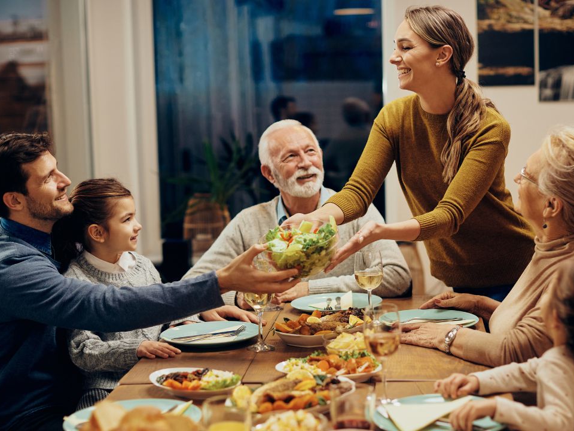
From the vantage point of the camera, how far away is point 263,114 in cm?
530

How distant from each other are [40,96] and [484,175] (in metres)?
3.29

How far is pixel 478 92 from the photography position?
2.30 meters

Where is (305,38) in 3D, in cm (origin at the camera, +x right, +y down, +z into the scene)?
(14, -134, 524)

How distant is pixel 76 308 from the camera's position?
183 cm

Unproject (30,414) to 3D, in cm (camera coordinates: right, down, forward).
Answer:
(-71, 55, 194)

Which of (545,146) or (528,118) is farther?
(528,118)

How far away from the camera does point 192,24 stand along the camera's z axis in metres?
5.24

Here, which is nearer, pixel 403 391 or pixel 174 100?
pixel 403 391

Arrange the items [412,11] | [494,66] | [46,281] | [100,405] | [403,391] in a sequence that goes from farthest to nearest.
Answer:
[494,66] → [412,11] → [46,281] → [403,391] → [100,405]

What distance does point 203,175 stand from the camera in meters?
5.35

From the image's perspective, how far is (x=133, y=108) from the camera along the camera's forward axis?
5.14 metres

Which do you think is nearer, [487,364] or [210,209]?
[487,364]

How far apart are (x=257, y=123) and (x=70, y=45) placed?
4.67ft

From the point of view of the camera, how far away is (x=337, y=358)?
1634 mm

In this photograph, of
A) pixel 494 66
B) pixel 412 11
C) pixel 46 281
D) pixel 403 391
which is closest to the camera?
pixel 403 391

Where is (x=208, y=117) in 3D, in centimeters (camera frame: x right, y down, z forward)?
(-60, -75, 533)

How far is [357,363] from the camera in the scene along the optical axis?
1626 millimetres

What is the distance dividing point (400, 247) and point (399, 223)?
8.21ft

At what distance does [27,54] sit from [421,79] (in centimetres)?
295

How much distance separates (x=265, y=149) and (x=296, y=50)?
8.29ft

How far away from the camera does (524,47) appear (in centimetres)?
464

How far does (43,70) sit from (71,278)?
2.99m
